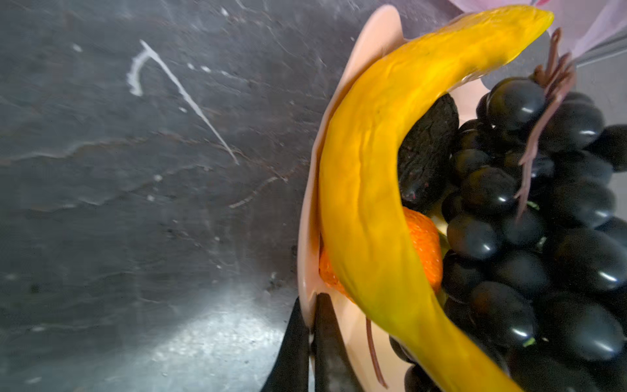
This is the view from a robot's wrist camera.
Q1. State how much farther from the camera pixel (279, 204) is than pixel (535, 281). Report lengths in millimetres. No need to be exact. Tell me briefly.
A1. 57 mm farther.

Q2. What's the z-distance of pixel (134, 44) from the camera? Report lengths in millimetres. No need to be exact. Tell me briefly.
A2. It's roughly 108 mm from the lens.

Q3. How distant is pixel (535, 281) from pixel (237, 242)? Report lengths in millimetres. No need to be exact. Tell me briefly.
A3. I get 138 mm.

